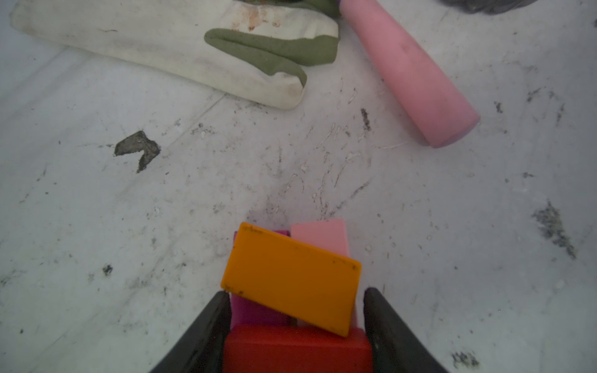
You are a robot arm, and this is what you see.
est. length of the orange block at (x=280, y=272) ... 5.4 cm
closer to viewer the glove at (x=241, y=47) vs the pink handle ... the pink handle
